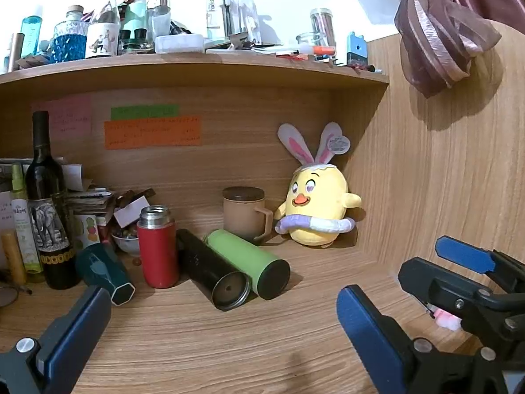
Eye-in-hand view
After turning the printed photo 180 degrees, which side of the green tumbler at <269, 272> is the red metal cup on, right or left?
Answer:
right
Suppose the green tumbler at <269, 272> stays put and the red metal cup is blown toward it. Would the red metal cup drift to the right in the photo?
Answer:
yes
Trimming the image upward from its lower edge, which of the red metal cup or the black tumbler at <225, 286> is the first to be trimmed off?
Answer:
the black tumbler
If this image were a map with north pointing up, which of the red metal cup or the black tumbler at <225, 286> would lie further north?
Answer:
the red metal cup
